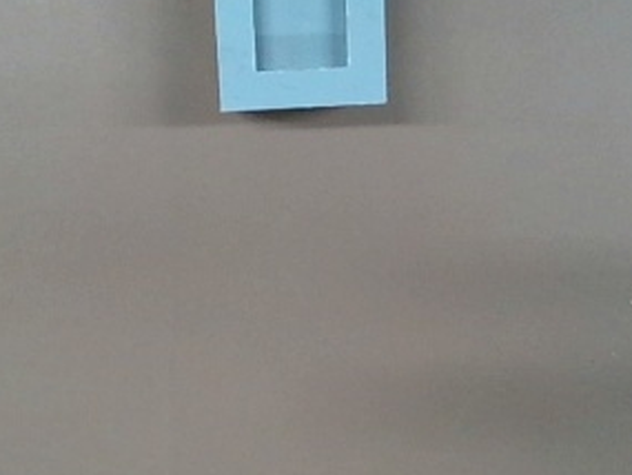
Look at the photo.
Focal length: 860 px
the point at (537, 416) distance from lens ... 58.8 cm.
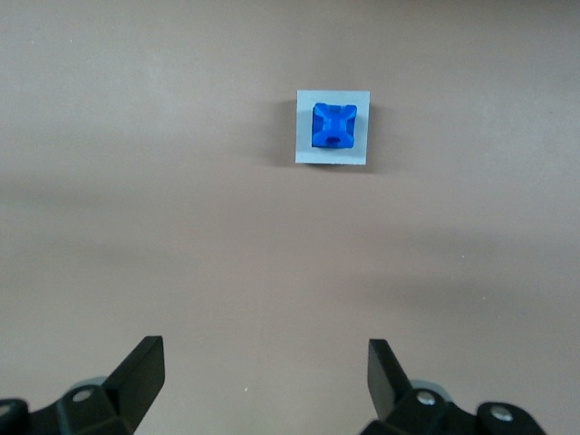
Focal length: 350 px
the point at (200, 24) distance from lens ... 50.1 cm.
